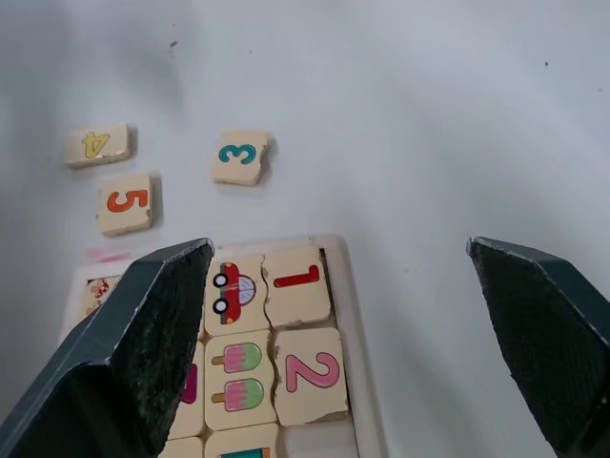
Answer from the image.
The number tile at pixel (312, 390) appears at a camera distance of 14.2 cm.
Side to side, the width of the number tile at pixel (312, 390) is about 2.6 cm.
